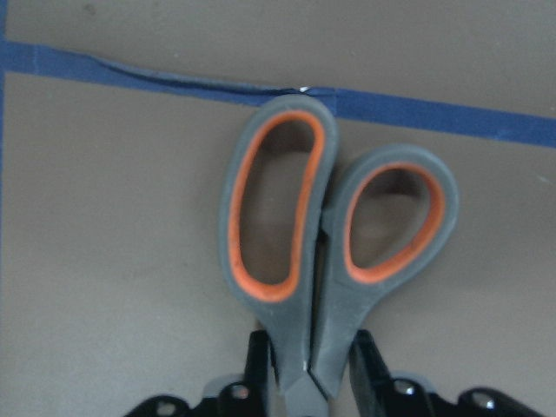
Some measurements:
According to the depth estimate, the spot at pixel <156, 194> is 14 cm from the camera.
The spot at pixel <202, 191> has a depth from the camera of 14 cm.
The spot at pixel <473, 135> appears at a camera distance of 14 cm.
